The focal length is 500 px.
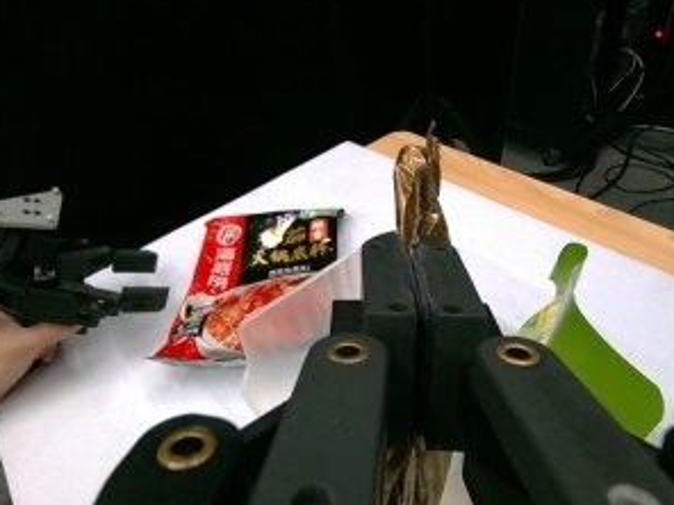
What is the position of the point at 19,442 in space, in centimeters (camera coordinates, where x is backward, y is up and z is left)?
(-40.6, -15.3, 25.4)

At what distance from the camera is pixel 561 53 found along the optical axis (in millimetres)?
1446

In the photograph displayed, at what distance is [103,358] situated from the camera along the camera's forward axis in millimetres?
460

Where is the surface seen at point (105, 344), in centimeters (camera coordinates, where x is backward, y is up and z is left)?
(-47.3, -8.7, 21.6)

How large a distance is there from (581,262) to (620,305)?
8.75 inches

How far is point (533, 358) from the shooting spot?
0.069m

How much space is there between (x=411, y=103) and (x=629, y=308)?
53.91 inches

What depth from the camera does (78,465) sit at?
378mm

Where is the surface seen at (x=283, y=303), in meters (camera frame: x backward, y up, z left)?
(-0.343, -0.035, 0.036)

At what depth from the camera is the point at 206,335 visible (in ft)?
1.322

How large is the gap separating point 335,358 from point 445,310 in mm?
22

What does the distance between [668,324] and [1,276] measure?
1.716 ft

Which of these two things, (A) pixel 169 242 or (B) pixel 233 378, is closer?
(B) pixel 233 378

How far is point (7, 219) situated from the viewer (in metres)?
0.387

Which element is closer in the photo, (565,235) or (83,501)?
(83,501)

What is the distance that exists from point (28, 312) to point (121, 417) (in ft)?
0.363

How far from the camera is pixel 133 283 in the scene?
542 millimetres

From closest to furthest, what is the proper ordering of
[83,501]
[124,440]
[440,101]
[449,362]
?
[449,362], [83,501], [124,440], [440,101]

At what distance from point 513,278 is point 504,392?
1.313 ft

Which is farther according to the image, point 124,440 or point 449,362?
point 124,440

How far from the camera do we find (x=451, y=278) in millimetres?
90

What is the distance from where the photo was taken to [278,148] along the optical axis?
4.456 ft

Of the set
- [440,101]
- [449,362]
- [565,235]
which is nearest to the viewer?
[449,362]
